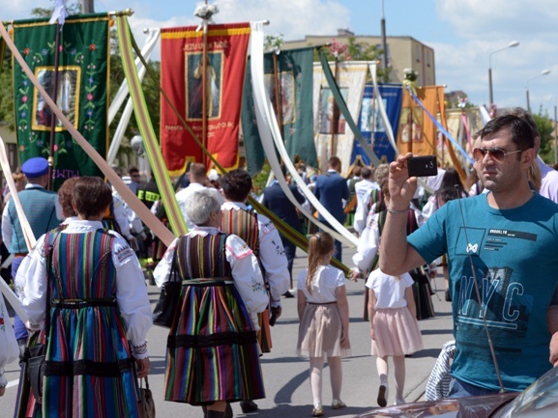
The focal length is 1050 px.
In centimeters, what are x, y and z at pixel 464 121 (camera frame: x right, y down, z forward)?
(608, -288, 3440)

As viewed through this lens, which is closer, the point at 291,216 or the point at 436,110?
the point at 291,216

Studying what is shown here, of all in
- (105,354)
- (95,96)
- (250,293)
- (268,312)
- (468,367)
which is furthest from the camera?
(95,96)

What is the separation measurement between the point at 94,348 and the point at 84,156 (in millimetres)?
4717

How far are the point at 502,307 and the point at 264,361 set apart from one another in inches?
231

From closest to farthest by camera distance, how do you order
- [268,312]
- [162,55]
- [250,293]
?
[250,293]
[268,312]
[162,55]

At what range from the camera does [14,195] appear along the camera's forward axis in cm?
697

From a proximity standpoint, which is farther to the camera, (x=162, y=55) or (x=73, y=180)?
(x=162, y=55)

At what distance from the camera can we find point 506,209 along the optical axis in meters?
3.73

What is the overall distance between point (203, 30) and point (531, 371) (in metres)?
10.8

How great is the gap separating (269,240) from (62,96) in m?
3.40

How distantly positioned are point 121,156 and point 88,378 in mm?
40164

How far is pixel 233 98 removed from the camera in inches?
543

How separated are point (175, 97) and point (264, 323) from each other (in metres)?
6.64

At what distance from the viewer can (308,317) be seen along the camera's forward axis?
757cm

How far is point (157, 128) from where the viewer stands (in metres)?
32.3

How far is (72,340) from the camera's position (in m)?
5.37

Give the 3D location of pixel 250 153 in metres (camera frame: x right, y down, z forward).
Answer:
(-0.43, -0.86, 16.08)

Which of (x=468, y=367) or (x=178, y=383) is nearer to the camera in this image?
(x=468, y=367)

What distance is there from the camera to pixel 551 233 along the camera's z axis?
3621mm

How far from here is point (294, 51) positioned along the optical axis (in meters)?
17.8

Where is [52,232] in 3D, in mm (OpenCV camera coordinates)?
(-1186, 122, 5535)

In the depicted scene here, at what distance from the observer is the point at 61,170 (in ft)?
32.2
